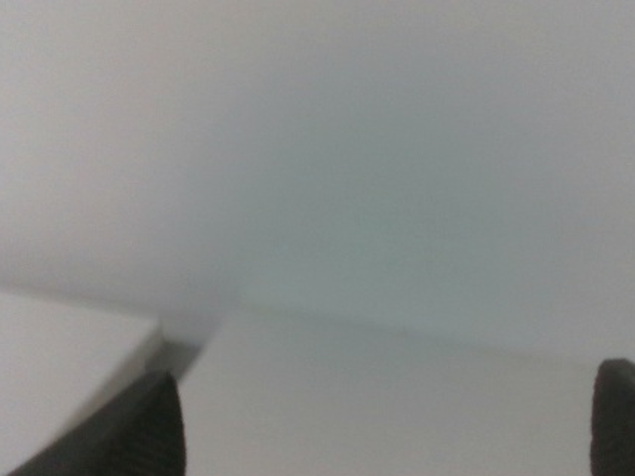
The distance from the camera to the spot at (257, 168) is 25.3 in.
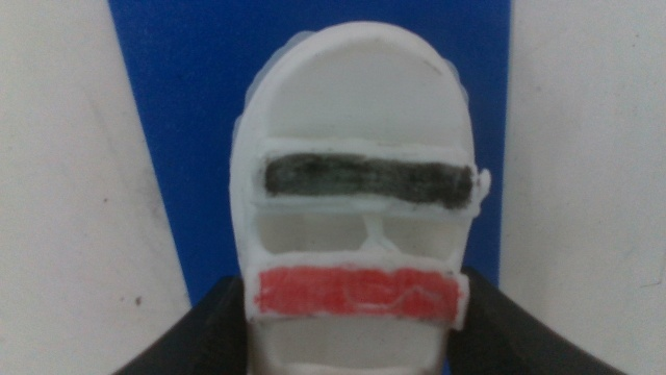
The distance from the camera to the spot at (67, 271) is 5.5 in.
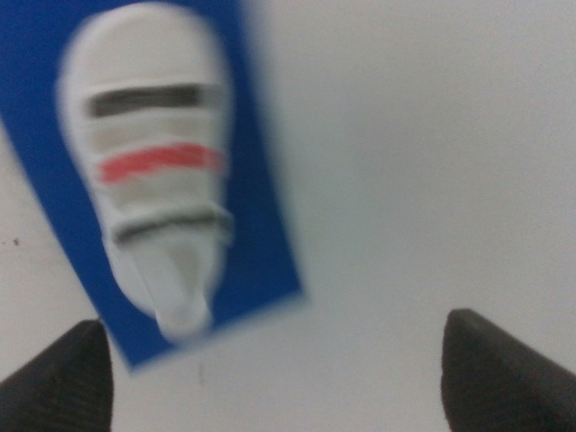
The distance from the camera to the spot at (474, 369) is 4.1 in.
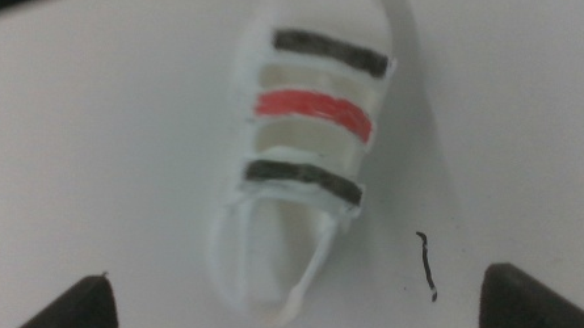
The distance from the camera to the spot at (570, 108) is 9.9 in.
